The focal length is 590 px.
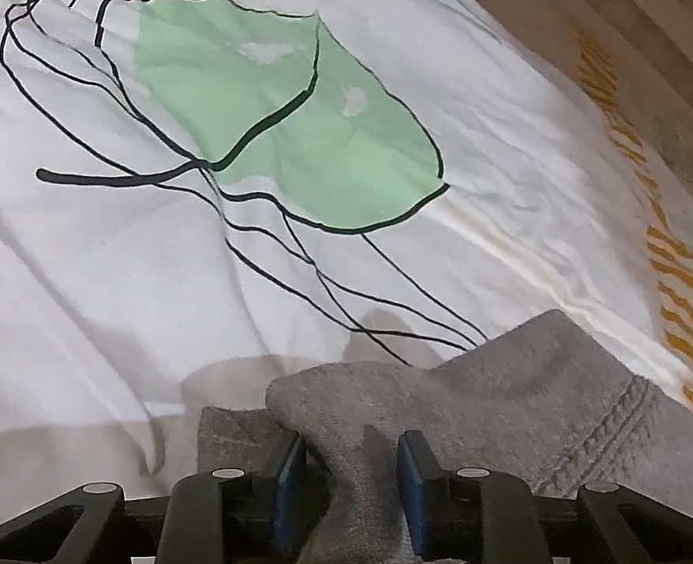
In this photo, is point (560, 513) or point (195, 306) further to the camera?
point (195, 306)

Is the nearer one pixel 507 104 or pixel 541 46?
pixel 507 104

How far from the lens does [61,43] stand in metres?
0.247

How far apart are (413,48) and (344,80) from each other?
131 mm

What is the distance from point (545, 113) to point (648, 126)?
460 millimetres

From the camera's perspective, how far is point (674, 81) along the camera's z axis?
1.050 meters

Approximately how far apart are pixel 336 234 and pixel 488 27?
0.497 m

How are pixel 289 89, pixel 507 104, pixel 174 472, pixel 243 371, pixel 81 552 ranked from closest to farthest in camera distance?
pixel 81 552 < pixel 174 472 < pixel 243 371 < pixel 289 89 < pixel 507 104

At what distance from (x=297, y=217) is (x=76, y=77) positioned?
12.4 cm

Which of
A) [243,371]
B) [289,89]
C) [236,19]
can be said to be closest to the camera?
[243,371]

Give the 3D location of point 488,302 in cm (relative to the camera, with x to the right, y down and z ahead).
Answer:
(7.9, 1.1, 32.2)

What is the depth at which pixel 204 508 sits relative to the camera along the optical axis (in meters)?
0.088

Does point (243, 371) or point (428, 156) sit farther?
point (428, 156)

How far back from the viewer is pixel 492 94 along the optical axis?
1.773ft

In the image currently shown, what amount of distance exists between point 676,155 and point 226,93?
915 millimetres

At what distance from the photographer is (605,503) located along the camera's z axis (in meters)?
0.085

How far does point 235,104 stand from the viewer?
11.23 inches

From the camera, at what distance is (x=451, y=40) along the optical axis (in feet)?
1.767

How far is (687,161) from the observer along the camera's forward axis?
932 millimetres

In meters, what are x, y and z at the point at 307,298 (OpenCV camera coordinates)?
(-0.016, 0.007, 0.240)

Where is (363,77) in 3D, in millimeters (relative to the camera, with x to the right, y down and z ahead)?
(12, -154, 425)

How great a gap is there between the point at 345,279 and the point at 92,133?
0.129 m

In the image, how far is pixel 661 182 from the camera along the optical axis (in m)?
0.749
